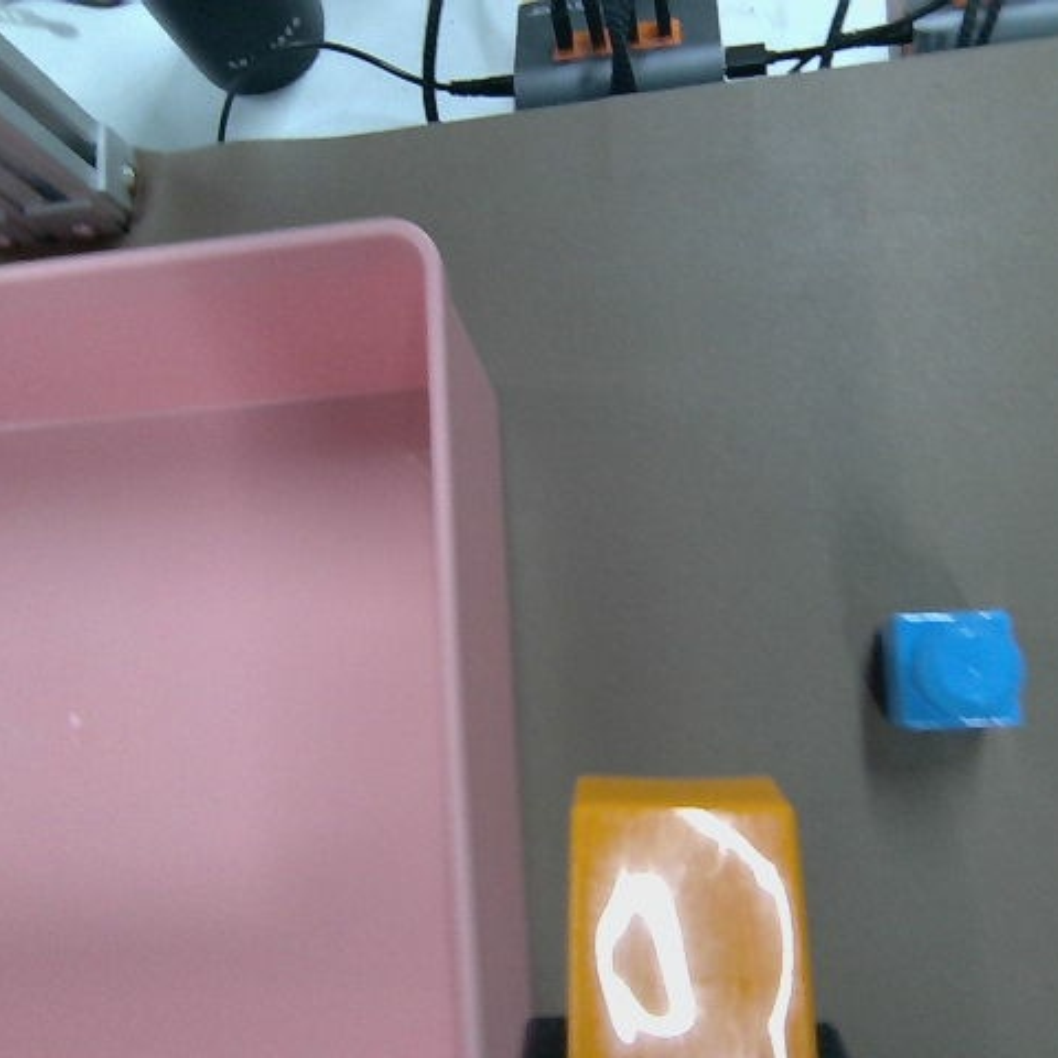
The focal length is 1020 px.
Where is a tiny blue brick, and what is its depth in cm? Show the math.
Position in the image: (953, 668)
Edges: (887, 673), (1023, 667)
Size in pixels = √((1023 − 887)² + (673 − 667)²) = 136 px
Actual size ≈ 3.7 cm
Depth = focal length × actual size / size in pixels = 1020 × 3.7 / 136 = 27.8 cm
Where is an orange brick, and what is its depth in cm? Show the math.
Position in the image: (684, 913)
Edges: (569, 916), (805, 916)
Size in pixels = 805 − 569 = 236 px
Actual size ≈ 3.1 cm
Depth = focal length × actual size / size in pixels = 1020 × 3.1 / 236 = 13.4 cm
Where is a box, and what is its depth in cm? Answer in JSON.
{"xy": [444, 554], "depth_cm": 24.2}
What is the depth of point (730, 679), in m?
0.328
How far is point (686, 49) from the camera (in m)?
0.452
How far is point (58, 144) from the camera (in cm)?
34.1
